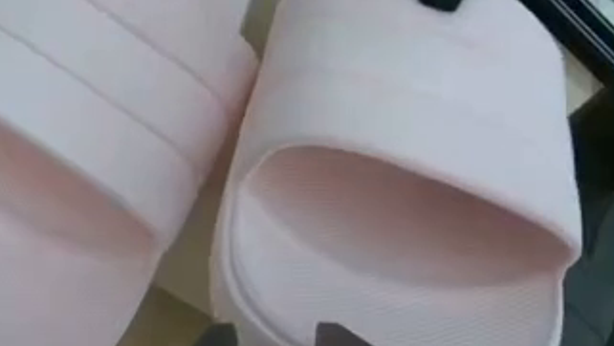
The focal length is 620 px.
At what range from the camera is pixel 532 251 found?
16.1 centimetres

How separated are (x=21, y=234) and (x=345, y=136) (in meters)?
0.095

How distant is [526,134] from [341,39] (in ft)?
0.163

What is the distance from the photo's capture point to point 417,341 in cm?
15.7

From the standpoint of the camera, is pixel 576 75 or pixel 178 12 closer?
pixel 178 12

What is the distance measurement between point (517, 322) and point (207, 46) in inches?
4.60

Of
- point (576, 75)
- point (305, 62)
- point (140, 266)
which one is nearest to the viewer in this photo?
point (305, 62)

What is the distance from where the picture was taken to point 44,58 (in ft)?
0.534

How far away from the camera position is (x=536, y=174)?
0.149 metres

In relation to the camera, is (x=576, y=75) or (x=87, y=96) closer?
(x=87, y=96)

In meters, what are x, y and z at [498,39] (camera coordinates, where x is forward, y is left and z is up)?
(0.168, -0.047, 0.033)

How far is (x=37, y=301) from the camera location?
0.528 ft

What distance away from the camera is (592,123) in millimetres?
472

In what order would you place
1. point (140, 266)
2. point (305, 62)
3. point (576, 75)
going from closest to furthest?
1. point (305, 62)
2. point (140, 266)
3. point (576, 75)

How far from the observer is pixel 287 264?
0.159 meters

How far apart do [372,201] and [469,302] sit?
3.6cm

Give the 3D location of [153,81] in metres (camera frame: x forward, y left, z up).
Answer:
(0.180, 0.045, 0.026)

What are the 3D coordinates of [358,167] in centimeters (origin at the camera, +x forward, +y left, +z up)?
(16.7, -1.3, 0.1)

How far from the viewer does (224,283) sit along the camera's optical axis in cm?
15.0

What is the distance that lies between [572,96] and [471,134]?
52.0cm

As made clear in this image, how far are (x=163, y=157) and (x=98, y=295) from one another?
0.145 ft

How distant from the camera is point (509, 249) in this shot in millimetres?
163
